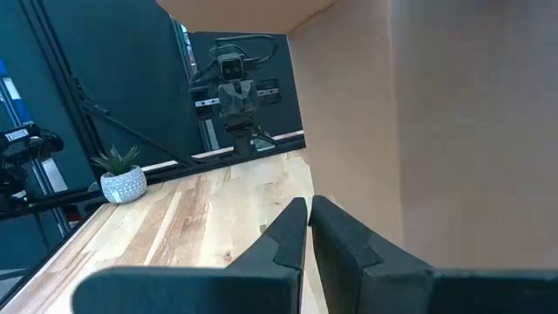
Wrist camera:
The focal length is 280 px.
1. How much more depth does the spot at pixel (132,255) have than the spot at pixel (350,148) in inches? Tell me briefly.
9.4 inches farther.
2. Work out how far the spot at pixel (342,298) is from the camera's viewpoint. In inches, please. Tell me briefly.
It's about 2.8 inches away.
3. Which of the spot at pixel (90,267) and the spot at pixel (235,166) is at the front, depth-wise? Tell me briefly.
The spot at pixel (90,267), by the look of it.
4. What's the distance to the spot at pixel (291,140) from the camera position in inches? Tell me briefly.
Maybe 32.0 inches.
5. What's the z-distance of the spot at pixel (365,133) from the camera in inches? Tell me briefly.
I'd say 7.2 inches.
